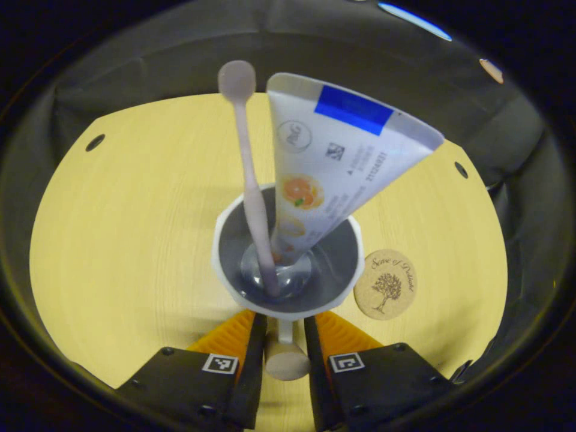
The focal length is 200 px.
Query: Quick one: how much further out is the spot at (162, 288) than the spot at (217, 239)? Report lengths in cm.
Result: Approximately 6.2cm.
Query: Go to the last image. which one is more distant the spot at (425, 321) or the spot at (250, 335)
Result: The spot at (425, 321).
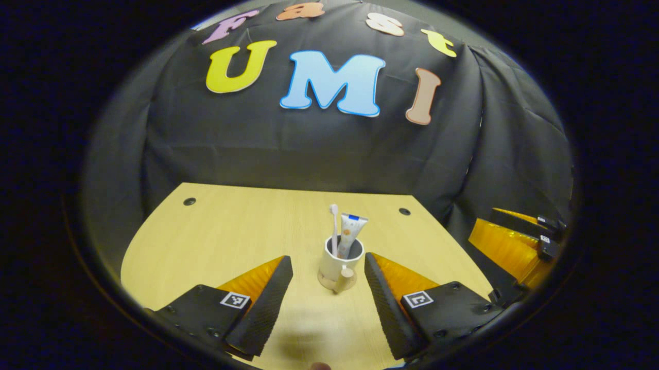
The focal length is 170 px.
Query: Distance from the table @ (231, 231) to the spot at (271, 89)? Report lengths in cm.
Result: Approximately 59.0cm.
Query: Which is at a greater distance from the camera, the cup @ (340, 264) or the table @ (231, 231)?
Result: The table.
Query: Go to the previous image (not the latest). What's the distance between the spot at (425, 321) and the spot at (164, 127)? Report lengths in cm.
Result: Approximately 54.7cm.
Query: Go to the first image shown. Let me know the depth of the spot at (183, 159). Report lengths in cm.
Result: Approximately 23.3cm.
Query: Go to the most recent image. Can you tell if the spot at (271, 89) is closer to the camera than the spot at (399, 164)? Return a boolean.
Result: True
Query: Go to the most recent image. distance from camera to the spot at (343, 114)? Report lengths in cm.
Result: Approximately 57.9cm.
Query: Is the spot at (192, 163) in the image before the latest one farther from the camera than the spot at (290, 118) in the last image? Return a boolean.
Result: False
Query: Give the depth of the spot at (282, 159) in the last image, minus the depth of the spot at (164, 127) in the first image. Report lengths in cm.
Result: 38.9cm.
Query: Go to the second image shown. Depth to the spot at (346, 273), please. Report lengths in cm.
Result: Approximately 24.5cm.
